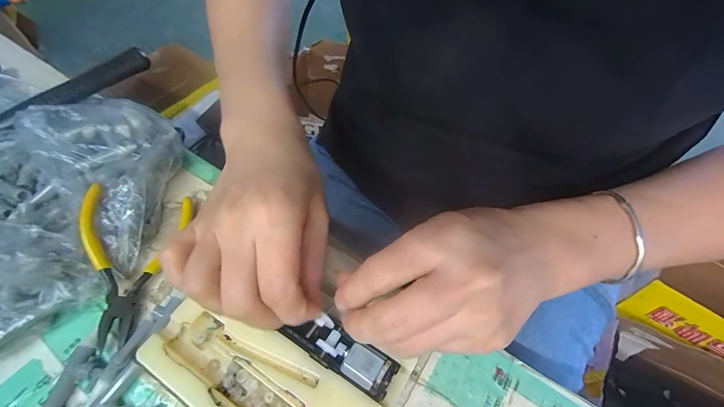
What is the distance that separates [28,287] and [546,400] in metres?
0.318

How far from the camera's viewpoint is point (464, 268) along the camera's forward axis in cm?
13.8

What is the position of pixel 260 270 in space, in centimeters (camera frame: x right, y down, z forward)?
(-4.7, 3.1, 15.9)

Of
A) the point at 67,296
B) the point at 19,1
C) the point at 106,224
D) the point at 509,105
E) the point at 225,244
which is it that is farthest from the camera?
the point at 19,1

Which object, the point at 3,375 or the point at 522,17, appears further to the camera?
the point at 3,375

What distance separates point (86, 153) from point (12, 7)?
2.090 metres

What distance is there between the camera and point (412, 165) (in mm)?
306

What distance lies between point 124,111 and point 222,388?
227mm

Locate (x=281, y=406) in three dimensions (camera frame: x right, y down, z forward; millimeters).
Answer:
(-44, 111, 190)

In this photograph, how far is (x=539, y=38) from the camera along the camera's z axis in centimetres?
16.7

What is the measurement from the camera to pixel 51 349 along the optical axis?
0.716 feet

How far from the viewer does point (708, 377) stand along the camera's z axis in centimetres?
49.4

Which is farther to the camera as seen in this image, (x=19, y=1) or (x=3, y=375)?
(x=19, y=1)

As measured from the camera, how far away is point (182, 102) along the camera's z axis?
0.732 metres

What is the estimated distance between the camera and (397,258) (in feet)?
0.493

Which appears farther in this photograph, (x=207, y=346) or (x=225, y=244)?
(x=207, y=346)

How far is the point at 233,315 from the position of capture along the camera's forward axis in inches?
6.27

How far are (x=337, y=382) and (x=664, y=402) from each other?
74.5cm

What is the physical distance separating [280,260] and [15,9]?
2335 millimetres

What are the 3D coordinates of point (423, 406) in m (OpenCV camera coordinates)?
(0.036, 0.119, 0.202)

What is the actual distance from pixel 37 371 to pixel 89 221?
0.310ft

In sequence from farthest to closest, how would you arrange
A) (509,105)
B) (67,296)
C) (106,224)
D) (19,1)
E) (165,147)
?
(19,1) → (165,147) → (106,224) → (67,296) → (509,105)

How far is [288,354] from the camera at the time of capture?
197mm
